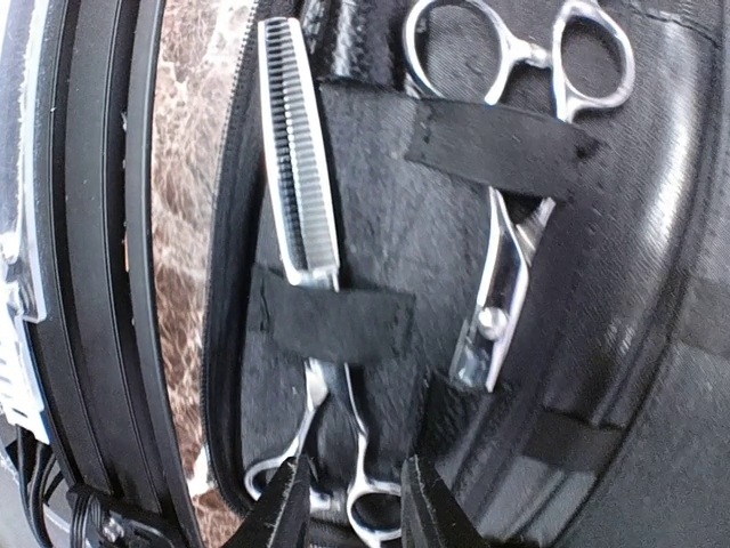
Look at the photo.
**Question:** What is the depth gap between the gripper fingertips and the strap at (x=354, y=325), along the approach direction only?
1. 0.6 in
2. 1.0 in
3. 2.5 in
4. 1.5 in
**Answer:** 1

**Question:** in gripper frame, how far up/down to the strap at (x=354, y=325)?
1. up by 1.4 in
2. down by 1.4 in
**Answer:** 1

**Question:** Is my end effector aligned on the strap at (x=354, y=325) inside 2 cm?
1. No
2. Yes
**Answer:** 1

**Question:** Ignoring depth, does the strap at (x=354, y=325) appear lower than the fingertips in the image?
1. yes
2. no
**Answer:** 2

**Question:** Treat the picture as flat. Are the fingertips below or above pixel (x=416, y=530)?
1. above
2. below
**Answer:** 1

